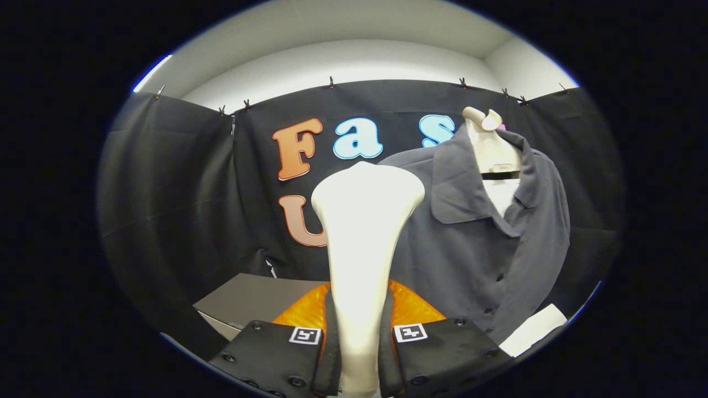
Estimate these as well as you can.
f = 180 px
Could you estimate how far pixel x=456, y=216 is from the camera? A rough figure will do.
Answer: 225 mm
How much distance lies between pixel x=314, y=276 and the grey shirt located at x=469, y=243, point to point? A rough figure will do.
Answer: 1000 mm
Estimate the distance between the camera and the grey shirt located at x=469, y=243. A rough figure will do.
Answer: 222 mm
